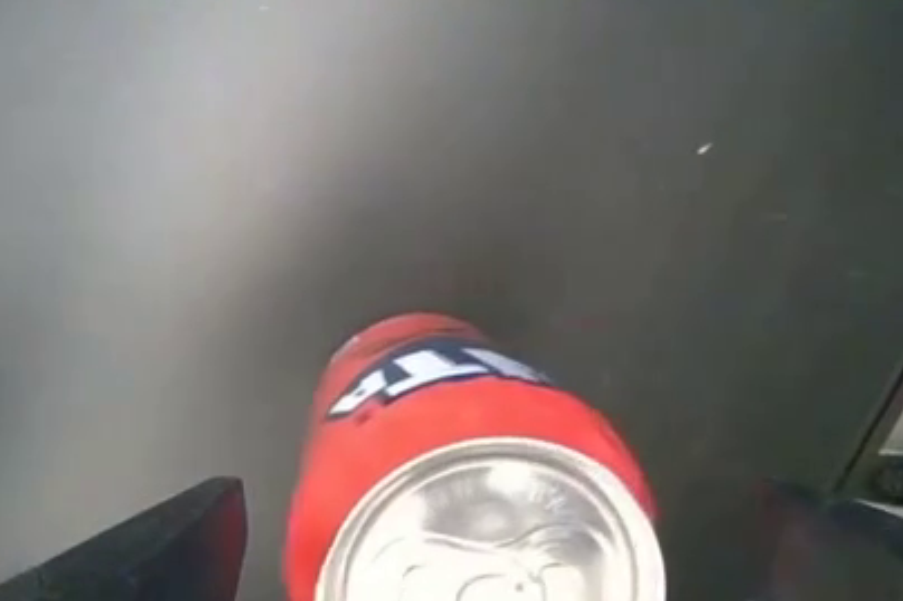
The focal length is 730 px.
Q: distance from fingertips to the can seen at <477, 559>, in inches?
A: Approximately 0.4 inches.
